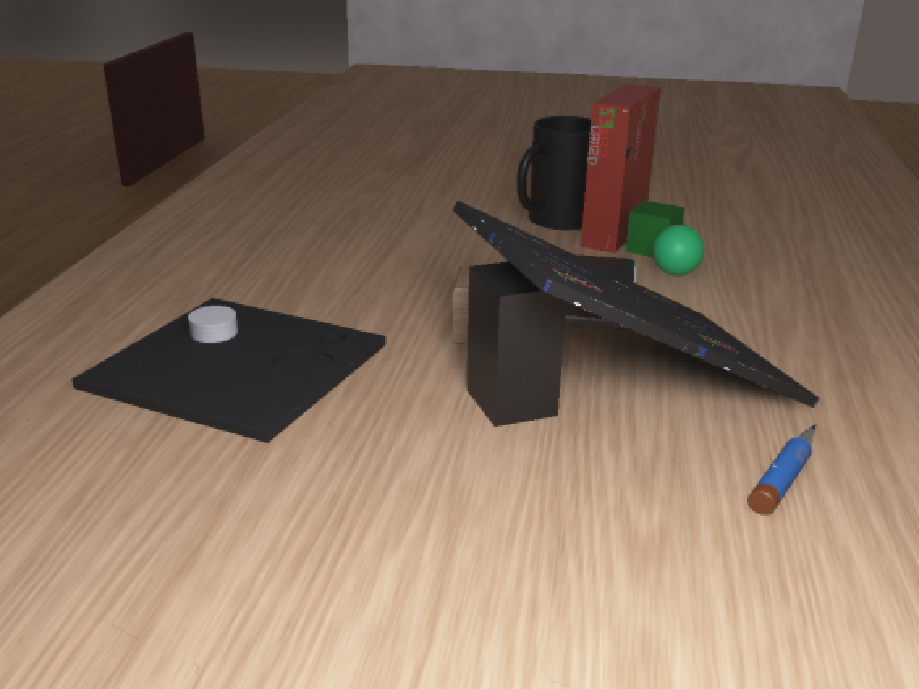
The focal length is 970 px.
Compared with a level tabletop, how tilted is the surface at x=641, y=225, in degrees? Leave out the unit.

90

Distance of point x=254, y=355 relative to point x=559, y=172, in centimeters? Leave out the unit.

40.9

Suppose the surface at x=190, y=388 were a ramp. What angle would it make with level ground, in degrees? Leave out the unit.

0

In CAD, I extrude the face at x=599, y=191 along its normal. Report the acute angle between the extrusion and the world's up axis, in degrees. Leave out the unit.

90

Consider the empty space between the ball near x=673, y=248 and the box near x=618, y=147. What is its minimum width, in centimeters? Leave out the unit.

4.8

